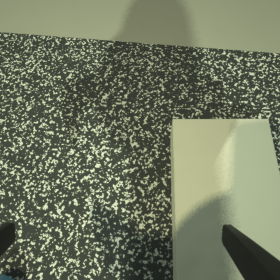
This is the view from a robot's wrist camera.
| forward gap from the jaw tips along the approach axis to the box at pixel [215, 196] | 0.049 meters |
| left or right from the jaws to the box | right |
